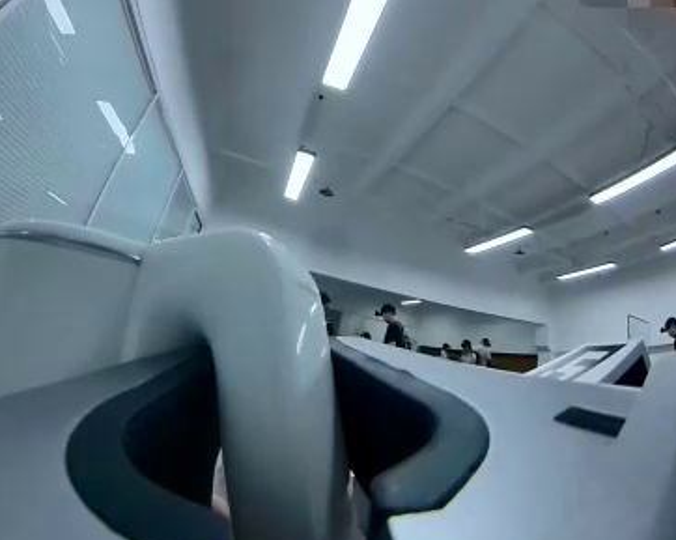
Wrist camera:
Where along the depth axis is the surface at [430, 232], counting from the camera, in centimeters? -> 528.3 centimeters, roughly.
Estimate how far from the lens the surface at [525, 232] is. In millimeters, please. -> 3363 millimeters or so.
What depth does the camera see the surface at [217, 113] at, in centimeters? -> Estimated at 271.3 centimeters.
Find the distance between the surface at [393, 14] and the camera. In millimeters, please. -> 1753 millimeters or so.
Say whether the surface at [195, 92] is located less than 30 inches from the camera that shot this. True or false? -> False.
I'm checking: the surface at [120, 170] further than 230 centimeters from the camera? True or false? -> False.
